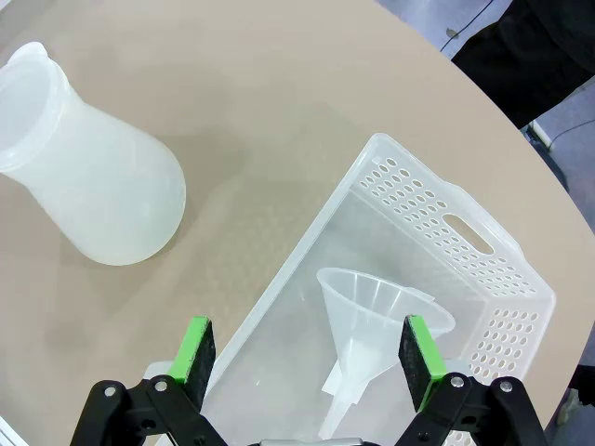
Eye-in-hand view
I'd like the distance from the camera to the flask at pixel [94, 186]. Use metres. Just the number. 0.137
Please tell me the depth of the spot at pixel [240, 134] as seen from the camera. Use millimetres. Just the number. 269
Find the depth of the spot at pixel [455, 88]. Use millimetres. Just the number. 319
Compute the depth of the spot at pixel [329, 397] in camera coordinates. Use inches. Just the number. 10.0
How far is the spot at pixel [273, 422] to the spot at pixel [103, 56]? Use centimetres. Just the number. 36.4
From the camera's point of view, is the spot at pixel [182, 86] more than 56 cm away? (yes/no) no
